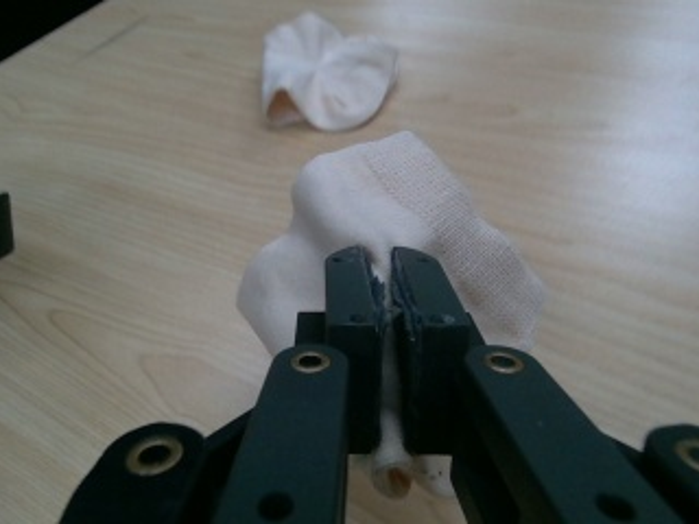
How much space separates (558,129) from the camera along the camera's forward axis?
26.6 centimetres

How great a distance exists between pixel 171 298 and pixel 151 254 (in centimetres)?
3.3

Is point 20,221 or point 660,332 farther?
point 20,221

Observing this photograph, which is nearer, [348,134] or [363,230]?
[363,230]

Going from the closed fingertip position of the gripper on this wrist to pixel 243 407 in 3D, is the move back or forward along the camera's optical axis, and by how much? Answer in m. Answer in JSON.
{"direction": "forward", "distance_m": 0.067}

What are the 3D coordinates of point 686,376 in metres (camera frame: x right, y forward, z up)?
(0.121, 0.171, -0.041)

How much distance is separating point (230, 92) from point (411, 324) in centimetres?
29.4

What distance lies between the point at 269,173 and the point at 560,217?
0.15 meters

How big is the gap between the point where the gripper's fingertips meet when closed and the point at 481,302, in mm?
39

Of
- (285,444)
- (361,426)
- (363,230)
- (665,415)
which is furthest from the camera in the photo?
(665,415)

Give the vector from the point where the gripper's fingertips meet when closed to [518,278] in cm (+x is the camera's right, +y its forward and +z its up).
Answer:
(4.4, 2.9, 0.2)

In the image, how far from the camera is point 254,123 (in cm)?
30.1

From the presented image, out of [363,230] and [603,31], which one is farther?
[603,31]

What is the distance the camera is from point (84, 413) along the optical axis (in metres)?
0.18

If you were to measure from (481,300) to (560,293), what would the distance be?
8.1 cm

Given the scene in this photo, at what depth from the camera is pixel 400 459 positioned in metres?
0.08

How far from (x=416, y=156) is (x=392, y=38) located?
0.27 meters

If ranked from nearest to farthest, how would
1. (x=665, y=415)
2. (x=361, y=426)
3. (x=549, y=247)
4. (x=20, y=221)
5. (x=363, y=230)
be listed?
(x=361, y=426)
(x=363, y=230)
(x=665, y=415)
(x=549, y=247)
(x=20, y=221)

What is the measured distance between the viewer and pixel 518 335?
0.479 feet

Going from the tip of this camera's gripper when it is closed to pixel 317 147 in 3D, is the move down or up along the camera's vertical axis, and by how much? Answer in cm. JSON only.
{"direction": "up", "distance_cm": 7.4}

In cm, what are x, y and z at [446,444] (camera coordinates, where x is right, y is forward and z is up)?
(1.6, 8.0, -3.1)

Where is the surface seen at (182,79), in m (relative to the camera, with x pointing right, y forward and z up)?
(-0.124, 0.347, 0.135)

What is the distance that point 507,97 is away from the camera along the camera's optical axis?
291 mm

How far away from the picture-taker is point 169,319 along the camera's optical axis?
0.21m

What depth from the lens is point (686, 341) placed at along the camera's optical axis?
0.589ft

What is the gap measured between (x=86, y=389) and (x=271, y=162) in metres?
0.15

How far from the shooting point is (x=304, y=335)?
0.09 m
